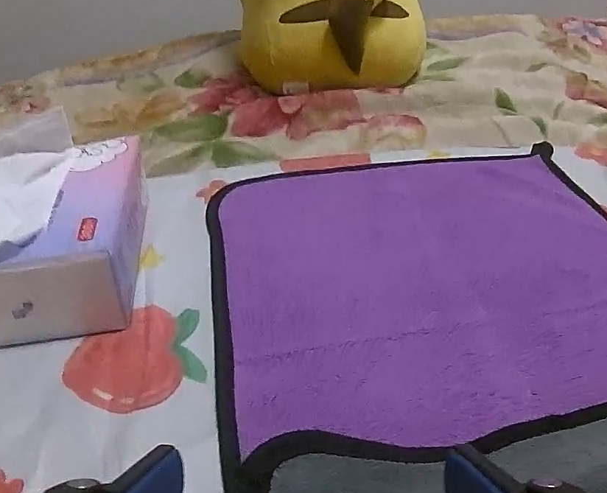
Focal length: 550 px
If I'm looking through this camera, how far away is point [430, 45] (cm)? Just the number. 82.9
Compare the depth of point [521, 45] and point [494, 300]; which is closer to the camera? point [494, 300]
How far is it from point [521, 45] over to point [535, 12] (cm)? Just the number. 107.6
